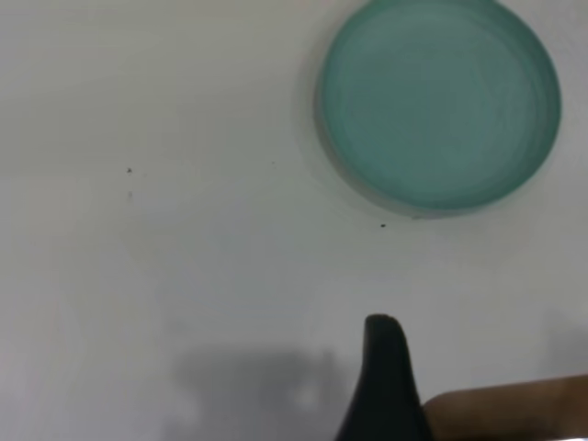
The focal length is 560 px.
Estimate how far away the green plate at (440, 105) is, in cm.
47.5
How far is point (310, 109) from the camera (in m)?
0.48
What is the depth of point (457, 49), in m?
0.50
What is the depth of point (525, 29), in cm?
50.2
